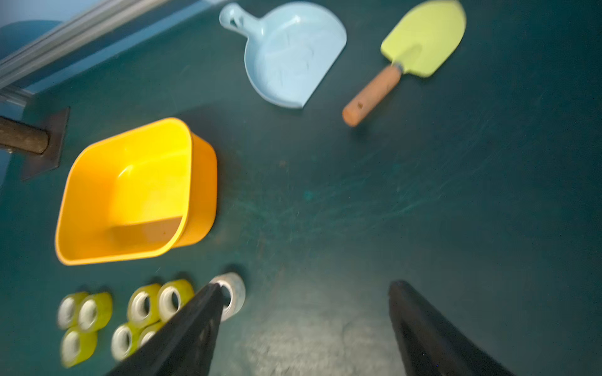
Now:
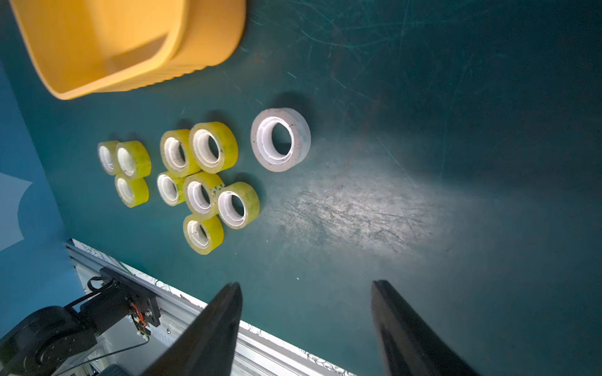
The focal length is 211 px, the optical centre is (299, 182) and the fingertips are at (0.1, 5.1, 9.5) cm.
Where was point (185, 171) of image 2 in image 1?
[145, 322]
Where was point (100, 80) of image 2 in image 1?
[108, 257]
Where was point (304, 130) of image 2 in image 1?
[240, 289]
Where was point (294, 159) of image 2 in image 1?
[231, 310]
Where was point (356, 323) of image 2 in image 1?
out of view
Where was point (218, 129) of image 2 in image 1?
[182, 286]
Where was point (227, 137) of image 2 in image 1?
[188, 293]
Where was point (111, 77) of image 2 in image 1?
[118, 256]
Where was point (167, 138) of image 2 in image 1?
[139, 293]
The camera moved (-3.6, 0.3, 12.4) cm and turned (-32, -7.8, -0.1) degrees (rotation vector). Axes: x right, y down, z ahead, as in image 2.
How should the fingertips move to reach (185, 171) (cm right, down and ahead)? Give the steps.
Match in image 1: (145, 322)
Lens distortion: small, but non-square pixels can throw off triangulation
Depth ≈ 23.1 cm
Right of the camera = (x − centre x) × depth / focal length = (185 − 299) × 23.1 / 211 = -12.5 cm
Down from the camera = (y − centre y) × depth / focal length = (171 − 182) × 23.1 / 211 = -1.2 cm
From the fingertips = (right, down, depth) − fingertips = (-12.5, -1.2, 23.1) − (0.1, 5.1, 9.5) = (-12.6, -6.3, 13.6) cm
Between the fingers? no
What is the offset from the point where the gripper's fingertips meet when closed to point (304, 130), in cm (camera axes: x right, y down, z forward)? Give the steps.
Match in image 1: (240, 289)
Lens distortion: small, but non-square pixels can throw off triangulation
Depth ≈ 16.3 cm
Right of the camera ≈ 0.4 cm
Down from the camera ≈ -3.7 cm
From the fingertips = (right, down, depth) − fingertips = (0.4, -3.7, 16.3) − (0.1, 5.1, 9.5) = (0.3, -8.8, 6.8) cm
Between the fingers? no
